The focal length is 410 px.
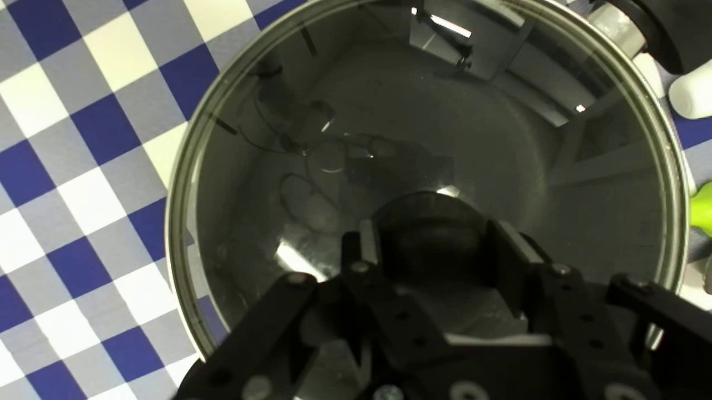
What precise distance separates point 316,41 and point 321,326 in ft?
0.504

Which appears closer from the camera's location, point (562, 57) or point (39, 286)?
point (562, 57)

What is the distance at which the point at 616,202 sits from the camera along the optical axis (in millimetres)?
211

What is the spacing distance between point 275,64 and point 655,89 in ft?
0.818

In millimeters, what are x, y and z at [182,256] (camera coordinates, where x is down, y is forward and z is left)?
(29, 213, 91)

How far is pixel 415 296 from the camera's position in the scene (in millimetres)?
154

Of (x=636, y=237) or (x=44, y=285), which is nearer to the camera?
(x=636, y=237)

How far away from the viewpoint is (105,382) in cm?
36.5

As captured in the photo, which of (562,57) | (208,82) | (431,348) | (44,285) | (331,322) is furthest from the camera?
(44,285)

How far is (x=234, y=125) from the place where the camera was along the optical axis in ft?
0.715

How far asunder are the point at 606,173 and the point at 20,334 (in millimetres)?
468

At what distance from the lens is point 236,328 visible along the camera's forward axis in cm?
10.0

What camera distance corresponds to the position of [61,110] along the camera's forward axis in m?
0.313

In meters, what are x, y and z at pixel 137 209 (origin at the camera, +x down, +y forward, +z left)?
(0.007, 0.326, 0.175)

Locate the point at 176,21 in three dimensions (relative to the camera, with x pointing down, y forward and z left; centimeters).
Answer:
(-13.0, 29.6, 13.1)

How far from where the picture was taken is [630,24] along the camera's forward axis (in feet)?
0.605

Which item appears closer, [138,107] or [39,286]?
[138,107]

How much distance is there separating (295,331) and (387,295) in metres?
0.025

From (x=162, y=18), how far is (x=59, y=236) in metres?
0.196

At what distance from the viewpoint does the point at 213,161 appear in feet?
0.713

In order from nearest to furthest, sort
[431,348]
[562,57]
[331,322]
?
[431,348]
[331,322]
[562,57]

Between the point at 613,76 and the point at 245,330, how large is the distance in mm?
196

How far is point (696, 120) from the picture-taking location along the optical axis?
28.6 cm
